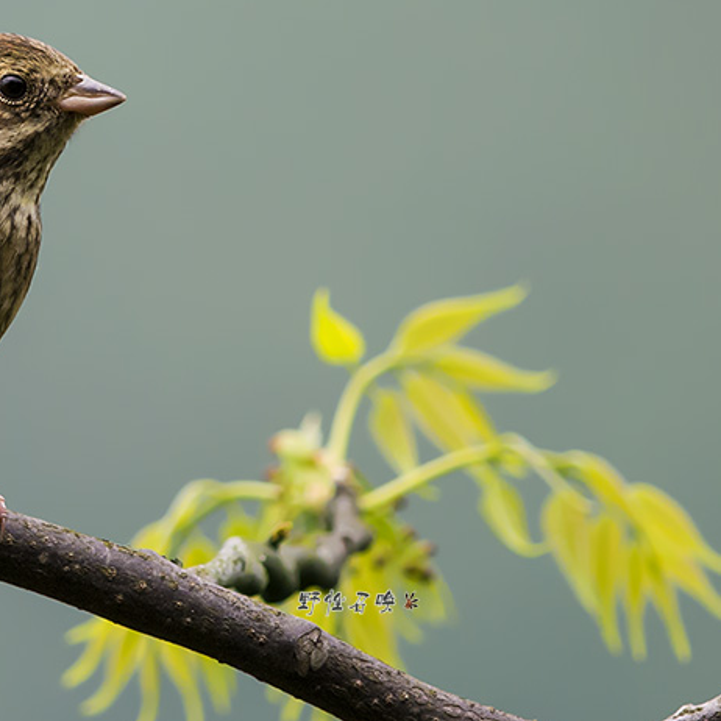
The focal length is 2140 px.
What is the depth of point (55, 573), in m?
0.359
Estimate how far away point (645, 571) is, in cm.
46.4
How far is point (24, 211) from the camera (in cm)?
42.2
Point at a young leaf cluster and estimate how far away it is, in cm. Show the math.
Location: (400, 567)
Edge pixels: (69, 634), (659, 490)
Size in the image = √((659 − 69)² + (634 − 490)²) = 607 px
True size ≈ 13.2 cm
Distance from the camera = focal length × true size ÷ size in the image = 2140 × 13.2 ÷ 607 = 46.5 cm
